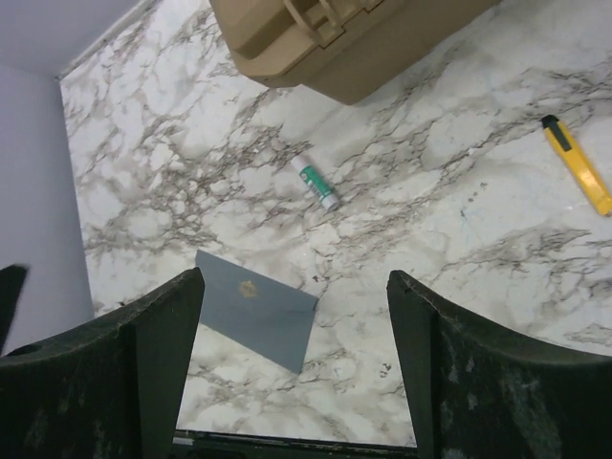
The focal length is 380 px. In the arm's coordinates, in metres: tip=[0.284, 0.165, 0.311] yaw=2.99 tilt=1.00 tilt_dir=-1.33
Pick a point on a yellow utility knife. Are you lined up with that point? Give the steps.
Yellow utility knife: at (559, 138)
Spot straight below the gripper: (446, 254)
Error right in the image ≈ 0.106 m
Error up in the image ≈ 0.108 m
Image right, in the arm's axes = (cos(yaw), sin(yaw)) = (cos(2.99), sin(2.99)) = (-0.989, 0.151)
Image up, in the arm's axes = (-sin(yaw), cos(yaw)) = (-0.151, -0.989)
Move = error right × image right + error up × image up = 0.106 × (-0.989, 0.151) + 0.108 × (-0.151, -0.989) = (-0.121, -0.091) m
New position = tip + move = (0.284, 0.165) + (-0.121, -0.091) = (0.163, 0.074) m
Length of the move = √((-0.121)² + (-0.091)²) = 0.151 m
Lined up (within 0.02 m)? 0.151 ≥ 0.02, so no
